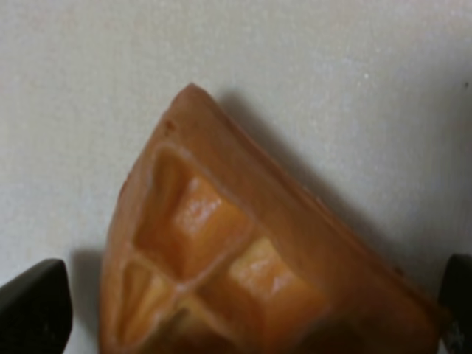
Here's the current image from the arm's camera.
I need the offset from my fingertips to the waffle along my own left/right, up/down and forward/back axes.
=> 6 millimeters to the left / 26 millimeters up / 25 millimeters back
